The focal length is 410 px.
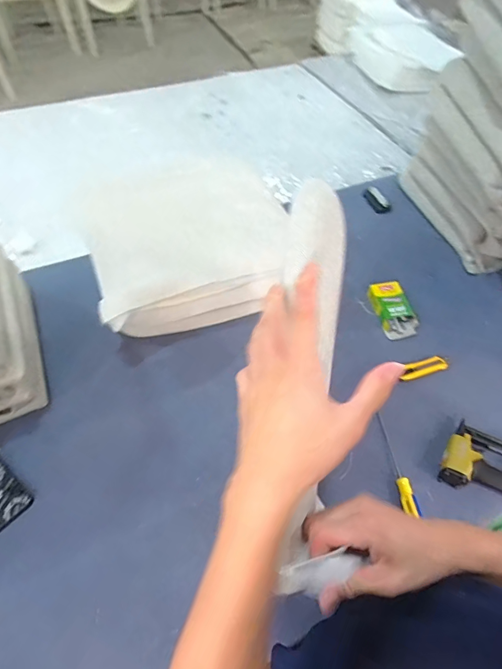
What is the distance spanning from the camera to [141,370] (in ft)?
3.029

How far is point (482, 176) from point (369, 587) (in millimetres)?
987

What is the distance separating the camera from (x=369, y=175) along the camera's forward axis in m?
1.604

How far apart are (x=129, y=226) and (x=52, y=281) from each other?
0.289m

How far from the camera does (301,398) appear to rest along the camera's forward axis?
29.5 cm

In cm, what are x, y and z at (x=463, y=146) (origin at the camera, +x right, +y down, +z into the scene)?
(54.6, -47.8, 103.9)

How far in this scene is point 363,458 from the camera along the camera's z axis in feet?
2.588

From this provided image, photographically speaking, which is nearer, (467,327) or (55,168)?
(467,327)

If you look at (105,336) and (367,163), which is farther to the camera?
(367,163)

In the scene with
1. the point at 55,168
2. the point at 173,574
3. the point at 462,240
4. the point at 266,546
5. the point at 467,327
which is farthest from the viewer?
the point at 55,168

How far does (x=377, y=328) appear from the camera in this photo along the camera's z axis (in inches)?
38.45

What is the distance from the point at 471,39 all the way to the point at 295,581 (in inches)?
48.64

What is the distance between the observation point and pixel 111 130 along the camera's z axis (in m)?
1.716

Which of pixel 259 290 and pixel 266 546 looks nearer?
pixel 266 546

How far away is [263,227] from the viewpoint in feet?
3.056

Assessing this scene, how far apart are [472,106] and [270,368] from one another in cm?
103.0

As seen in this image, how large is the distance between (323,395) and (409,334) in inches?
29.28

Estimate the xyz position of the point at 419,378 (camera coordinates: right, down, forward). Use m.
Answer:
(0.382, 0.101, 0.891)

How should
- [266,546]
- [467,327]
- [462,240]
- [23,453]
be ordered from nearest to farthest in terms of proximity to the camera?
[266,546]
[23,453]
[467,327]
[462,240]

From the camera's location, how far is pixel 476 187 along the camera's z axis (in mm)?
1011

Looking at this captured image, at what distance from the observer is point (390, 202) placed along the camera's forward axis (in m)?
1.250

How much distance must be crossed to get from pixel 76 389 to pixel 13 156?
1.158 m

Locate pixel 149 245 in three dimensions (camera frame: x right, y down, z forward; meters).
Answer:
(-0.206, -0.179, 0.885)
